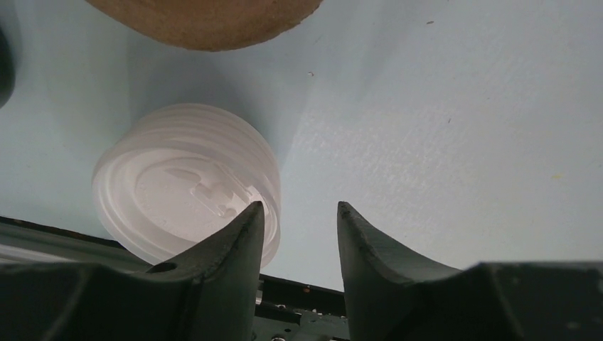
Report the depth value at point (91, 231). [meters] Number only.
0.229
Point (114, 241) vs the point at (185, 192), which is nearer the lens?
point at (185, 192)
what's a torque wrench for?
It tightens a bolt or nut to a specific torque so it's neither too loose nor overtightened.
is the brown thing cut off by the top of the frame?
Yes, it's cut off.
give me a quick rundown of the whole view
Two dark gripper fingers reach in from the bottom over a pale, flat surface. A round, translucent whitish plastic container is on the left, with part of a brown rounded object above it at the top edge. A dark object is cut off at the left edge, and a dark strip runs along the surface's lower edge.
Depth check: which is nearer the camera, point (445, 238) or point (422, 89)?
point (422, 89)
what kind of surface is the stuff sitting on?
It's a smooth, pale grey-white surface with a few dark specks on it.
